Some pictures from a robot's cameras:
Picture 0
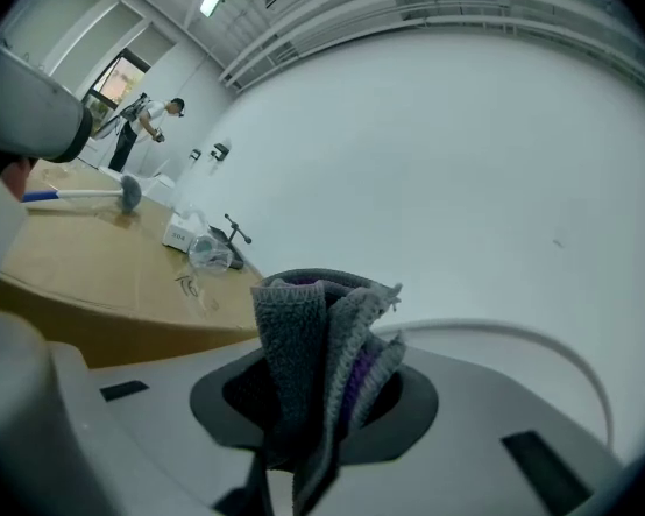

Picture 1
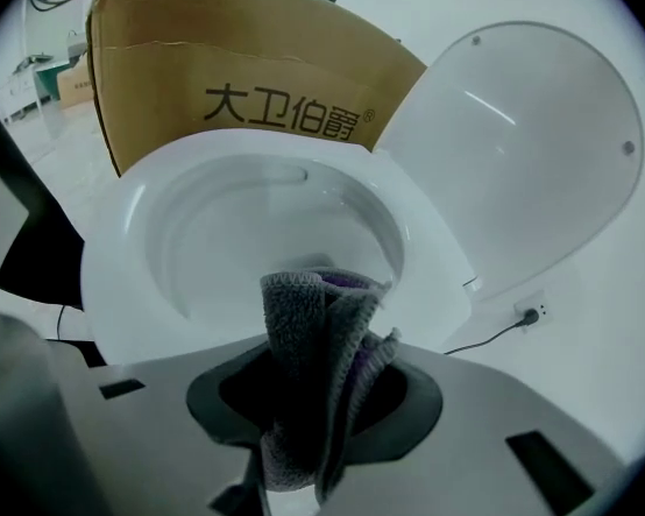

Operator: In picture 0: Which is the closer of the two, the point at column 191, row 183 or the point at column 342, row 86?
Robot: The point at column 342, row 86, I think.
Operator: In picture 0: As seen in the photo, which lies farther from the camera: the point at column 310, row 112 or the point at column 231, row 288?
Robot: The point at column 310, row 112, by depth.
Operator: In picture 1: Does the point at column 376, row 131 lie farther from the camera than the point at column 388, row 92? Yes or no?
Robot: Yes.
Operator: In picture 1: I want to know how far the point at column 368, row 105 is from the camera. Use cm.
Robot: The depth is 32.7 centimetres.
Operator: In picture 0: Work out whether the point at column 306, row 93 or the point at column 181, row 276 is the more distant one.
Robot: The point at column 306, row 93 is further away.
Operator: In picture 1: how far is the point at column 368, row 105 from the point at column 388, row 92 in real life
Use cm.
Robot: The distance is about 6.0 centimetres.
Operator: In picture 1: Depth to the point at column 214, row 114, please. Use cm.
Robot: Estimated at 24.4 centimetres.
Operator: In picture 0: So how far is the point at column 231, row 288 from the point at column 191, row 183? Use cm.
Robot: 152.7 centimetres
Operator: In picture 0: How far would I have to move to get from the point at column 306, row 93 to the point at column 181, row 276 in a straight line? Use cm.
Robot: approx 115.2 centimetres
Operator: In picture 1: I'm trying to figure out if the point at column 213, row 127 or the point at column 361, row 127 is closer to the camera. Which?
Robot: Closer: the point at column 213, row 127
